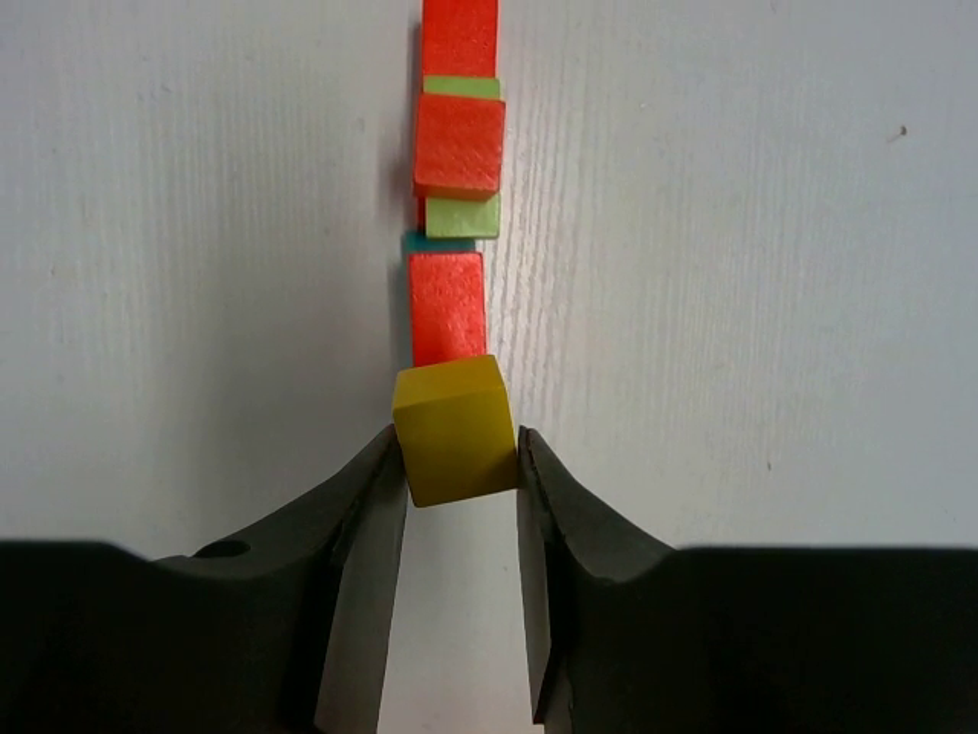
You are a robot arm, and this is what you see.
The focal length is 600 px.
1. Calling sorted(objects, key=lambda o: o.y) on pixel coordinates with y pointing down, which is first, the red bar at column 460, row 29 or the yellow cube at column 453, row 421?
the red bar
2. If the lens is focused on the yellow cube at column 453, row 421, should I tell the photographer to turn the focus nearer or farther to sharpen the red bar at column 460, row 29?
farther
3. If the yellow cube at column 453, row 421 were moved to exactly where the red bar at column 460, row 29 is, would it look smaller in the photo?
yes
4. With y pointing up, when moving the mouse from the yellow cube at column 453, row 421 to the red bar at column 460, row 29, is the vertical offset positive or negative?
positive
